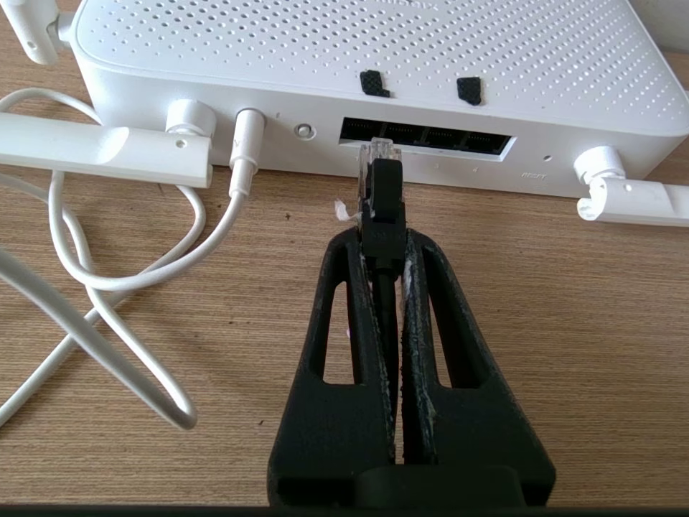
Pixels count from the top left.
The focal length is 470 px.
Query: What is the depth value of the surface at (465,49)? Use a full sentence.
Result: Seen from the camera, the surface at (465,49) lies at a depth of 15.2 cm.
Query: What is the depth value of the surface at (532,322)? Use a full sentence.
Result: Seen from the camera, the surface at (532,322) lies at a depth of 14.2 cm.
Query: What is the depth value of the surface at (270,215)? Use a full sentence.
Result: Seen from the camera, the surface at (270,215) lies at a depth of 14.9 cm.
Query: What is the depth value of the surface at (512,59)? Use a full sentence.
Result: Seen from the camera, the surface at (512,59) lies at a depth of 15.2 cm.
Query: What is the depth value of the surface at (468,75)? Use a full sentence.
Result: Seen from the camera, the surface at (468,75) lies at a depth of 14.5 cm.
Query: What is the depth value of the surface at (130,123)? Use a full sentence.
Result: Seen from the camera, the surface at (130,123) lies at a depth of 14.2 cm.
